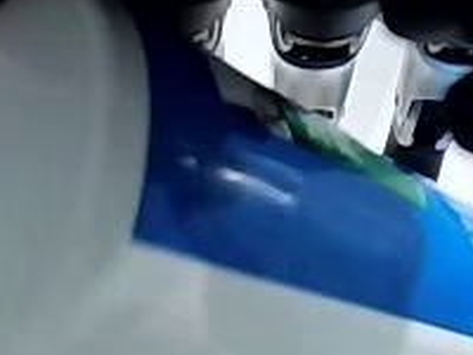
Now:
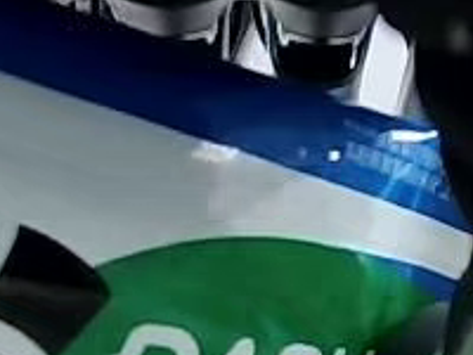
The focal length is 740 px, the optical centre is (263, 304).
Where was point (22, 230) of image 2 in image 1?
moved
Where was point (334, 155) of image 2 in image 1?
moved
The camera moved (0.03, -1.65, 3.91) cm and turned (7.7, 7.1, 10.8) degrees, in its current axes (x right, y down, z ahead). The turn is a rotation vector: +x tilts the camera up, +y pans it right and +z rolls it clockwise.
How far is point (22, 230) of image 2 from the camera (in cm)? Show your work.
Match in image 1: it moved, so can't triangulate
Depth ≈ 9.1 cm
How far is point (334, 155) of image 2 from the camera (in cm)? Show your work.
Match in image 1: it moved, so can't triangulate
Depth ≈ 10.5 cm
